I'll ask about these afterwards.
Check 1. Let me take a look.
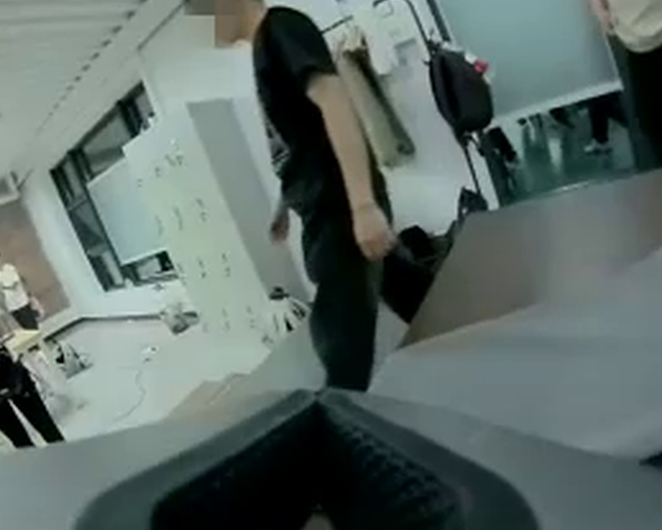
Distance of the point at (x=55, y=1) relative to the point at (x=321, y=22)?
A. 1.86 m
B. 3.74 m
A.
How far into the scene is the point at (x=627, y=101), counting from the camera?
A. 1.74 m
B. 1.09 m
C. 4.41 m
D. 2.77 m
A.
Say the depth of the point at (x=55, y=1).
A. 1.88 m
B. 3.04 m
A.
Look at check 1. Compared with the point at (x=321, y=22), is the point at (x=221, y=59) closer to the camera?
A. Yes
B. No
B.
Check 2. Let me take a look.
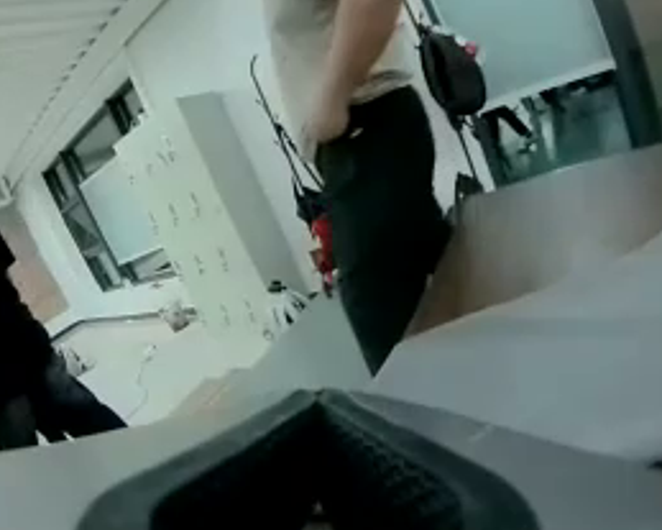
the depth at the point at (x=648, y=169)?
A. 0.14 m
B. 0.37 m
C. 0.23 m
B.
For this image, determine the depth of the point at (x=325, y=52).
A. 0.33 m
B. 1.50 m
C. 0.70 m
C.
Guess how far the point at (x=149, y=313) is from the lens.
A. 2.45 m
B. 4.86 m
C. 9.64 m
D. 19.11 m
B.
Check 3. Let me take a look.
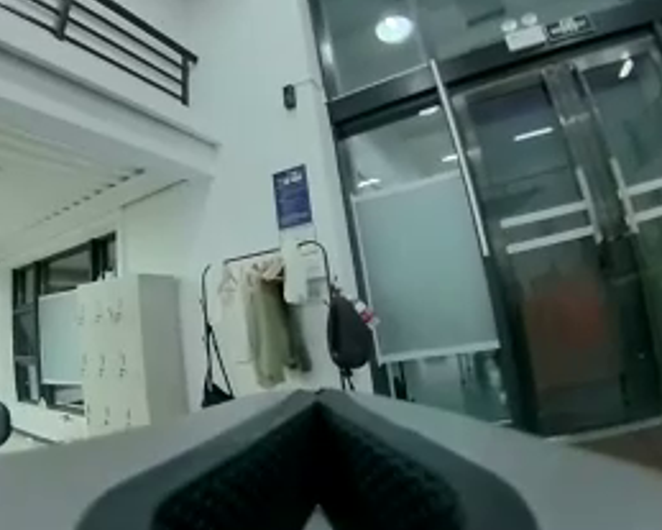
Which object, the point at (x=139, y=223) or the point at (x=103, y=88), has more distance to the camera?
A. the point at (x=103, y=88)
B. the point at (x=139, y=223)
B.
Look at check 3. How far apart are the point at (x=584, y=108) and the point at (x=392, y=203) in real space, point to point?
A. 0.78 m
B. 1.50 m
B.
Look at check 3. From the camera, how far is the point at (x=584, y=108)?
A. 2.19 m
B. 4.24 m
A.
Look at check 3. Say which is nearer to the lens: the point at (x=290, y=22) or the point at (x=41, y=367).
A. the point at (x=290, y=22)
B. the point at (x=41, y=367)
A.
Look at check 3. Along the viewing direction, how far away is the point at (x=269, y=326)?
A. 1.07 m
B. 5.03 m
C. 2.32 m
C.
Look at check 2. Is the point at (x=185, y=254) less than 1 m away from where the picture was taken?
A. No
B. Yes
A.
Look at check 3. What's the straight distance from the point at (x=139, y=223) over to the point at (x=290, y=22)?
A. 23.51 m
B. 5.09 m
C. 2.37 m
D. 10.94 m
C.
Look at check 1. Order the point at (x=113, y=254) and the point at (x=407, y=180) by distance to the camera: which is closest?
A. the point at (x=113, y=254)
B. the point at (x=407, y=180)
B.
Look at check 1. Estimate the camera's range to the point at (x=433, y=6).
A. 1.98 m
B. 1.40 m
A.
